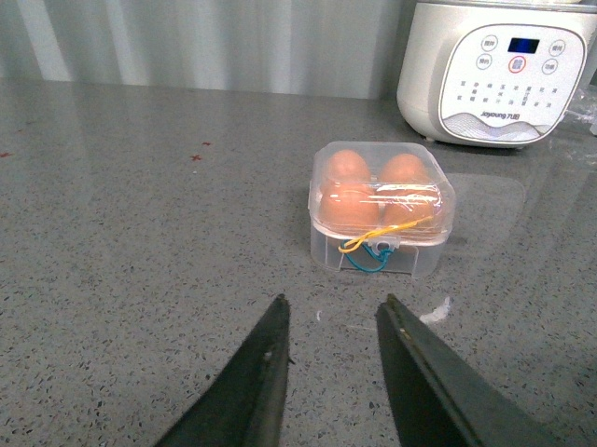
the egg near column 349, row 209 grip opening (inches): 1.5
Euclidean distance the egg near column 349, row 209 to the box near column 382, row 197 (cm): 2.3
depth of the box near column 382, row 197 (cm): 24.5
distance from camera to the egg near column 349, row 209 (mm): 245
